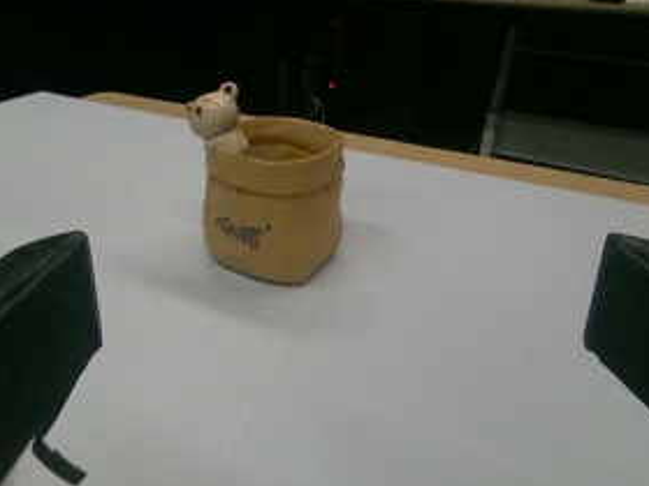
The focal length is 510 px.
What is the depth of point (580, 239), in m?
0.337
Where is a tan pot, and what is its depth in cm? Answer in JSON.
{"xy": [274, 207], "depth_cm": 26.3}
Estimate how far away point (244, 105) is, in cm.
160.0
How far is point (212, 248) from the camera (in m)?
0.302
